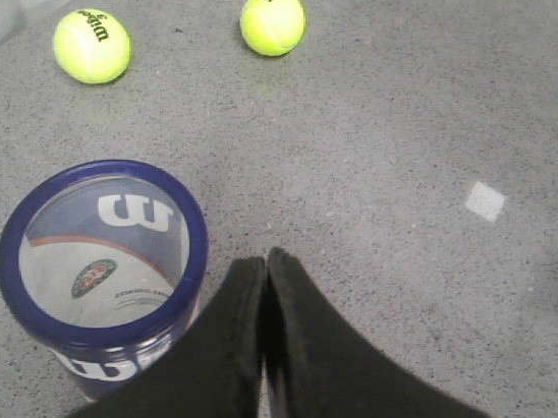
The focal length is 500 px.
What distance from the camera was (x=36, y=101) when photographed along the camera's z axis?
1.508 feet

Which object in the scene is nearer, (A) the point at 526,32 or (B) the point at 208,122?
(B) the point at 208,122

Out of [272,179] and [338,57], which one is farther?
[338,57]

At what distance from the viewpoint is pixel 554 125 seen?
21.64 inches

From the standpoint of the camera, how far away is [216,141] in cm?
47.2

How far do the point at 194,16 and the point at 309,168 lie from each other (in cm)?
22.2

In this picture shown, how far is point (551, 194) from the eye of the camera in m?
0.506

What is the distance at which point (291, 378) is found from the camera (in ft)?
0.256

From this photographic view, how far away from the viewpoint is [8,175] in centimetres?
42.4

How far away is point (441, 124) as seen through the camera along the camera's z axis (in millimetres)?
525

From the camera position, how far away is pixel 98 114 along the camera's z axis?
46.4 centimetres

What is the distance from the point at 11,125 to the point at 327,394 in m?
0.463

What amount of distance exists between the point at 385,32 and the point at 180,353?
0.567 metres

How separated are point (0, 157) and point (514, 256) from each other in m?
0.466

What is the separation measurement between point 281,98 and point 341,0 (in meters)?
0.176

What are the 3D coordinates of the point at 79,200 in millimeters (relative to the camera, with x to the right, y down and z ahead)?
(-84, -3, 210)

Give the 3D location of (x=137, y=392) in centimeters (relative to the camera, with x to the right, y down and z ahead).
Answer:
(-1.8, 2.4, 6.7)

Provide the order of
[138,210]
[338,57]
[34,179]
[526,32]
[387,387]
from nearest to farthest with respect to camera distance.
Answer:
[387,387]
[138,210]
[34,179]
[338,57]
[526,32]

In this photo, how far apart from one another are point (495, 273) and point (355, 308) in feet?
0.445

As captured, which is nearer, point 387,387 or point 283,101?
point 387,387

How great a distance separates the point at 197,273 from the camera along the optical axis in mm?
191

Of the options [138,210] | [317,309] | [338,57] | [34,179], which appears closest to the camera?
[317,309]

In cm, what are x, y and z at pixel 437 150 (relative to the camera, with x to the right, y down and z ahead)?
(16.0, -6.0, 50.9)
